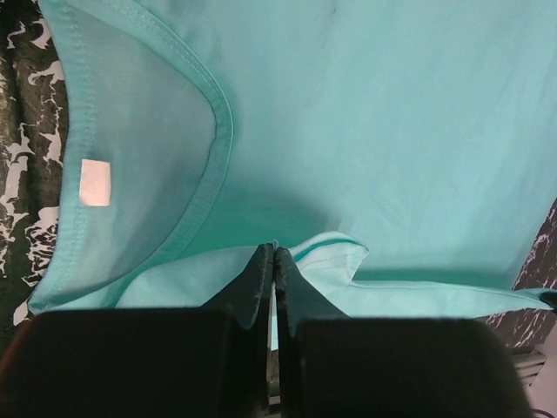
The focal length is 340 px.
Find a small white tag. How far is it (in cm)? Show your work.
Position in the image: (96, 171)
Edge pixels: (93, 206), (97, 161)
Span in pixels = sqrt((97 - 93)^2 + (206 - 161)^2) = 45 px
Actual span ≈ 2.7 cm
Distance = focal length * actual span / span in pixels = 340 * 2.7 / 45 = 20.4 cm
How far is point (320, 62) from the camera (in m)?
0.235
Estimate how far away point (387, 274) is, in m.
0.356
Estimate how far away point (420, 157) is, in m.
0.316
